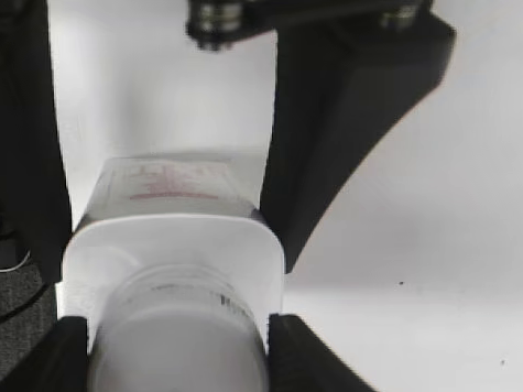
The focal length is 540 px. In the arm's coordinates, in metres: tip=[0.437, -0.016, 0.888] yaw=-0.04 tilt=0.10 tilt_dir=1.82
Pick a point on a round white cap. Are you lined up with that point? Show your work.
Round white cap: pixel (177, 390)
Spot straight below the gripper: (180, 357)
Offset right in the image ≈ 0.000 m
Offset up in the image ≈ -0.003 m
Image right, in the arm's axes = (cos(yaw), sin(yaw)) = (cos(-0.04), sin(-0.04)) = (0.999, -0.040)
Image up, in the arm's axes = (-sin(yaw), cos(yaw)) = (0.040, 0.999)
Move = offset right × image right + offset up × image up = 0.000 × (0.999, -0.040) + (-0.003) × (0.040, 0.999) = (0.000, -0.003) m
New position = tip + move = (0.437, -0.016) + (0.000, -0.003) = (0.437, -0.019) m
Length of the move = √(0.000² + (-0.003)²) = 0.003 m
Lined up (within 0.02 m)? 0.003 < 0.02, so yes
